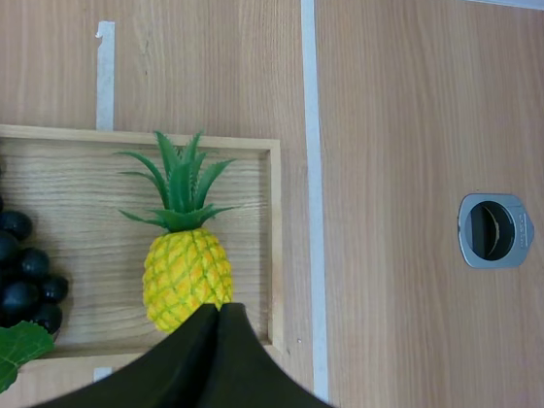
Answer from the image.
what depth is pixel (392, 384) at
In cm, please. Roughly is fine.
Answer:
32 centimeters
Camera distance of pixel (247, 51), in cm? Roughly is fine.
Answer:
32 centimeters
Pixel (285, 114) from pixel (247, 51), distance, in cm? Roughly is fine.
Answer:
6 centimeters
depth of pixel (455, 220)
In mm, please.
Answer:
345 millimeters
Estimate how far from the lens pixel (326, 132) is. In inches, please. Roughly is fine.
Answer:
13 inches
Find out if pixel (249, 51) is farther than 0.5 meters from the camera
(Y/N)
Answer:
N
